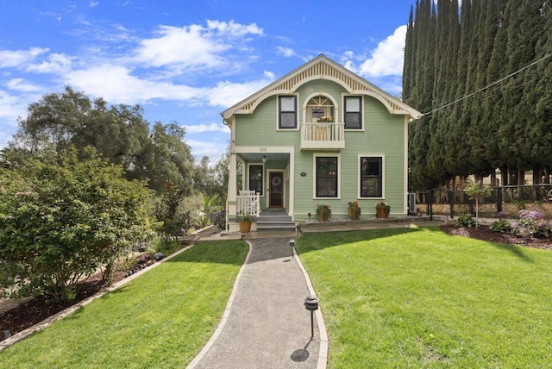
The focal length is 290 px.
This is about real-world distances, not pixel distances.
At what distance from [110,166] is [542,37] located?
1624 centimetres

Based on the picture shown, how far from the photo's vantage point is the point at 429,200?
12852mm

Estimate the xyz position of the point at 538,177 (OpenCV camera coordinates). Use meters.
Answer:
(11.68, -0.33, 12.88)

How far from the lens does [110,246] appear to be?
641 cm

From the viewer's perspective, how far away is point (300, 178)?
505 inches

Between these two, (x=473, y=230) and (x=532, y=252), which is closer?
(x=532, y=252)

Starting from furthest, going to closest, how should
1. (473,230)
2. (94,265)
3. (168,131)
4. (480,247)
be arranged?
(168,131) → (473,230) → (480,247) → (94,265)

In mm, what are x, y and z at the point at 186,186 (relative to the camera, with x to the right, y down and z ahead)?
(-8707, 210, 28250)

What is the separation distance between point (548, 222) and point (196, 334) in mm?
9646

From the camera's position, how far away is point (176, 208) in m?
10.6

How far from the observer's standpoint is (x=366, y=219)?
12.5 m

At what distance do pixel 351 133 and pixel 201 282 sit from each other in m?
9.54

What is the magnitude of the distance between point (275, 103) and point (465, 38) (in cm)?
1190

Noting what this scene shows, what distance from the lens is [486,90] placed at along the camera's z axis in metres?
14.0

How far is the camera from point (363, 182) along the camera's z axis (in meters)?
13.0

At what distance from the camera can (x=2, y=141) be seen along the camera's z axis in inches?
843

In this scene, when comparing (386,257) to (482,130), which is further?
(482,130)

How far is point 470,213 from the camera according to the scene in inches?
466

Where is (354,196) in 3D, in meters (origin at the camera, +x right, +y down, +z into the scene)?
(3.51, 0.52, 12.88)

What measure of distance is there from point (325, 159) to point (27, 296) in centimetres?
1067

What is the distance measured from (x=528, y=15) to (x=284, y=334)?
15925 millimetres

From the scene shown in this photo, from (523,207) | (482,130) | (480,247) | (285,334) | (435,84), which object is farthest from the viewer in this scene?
(435,84)
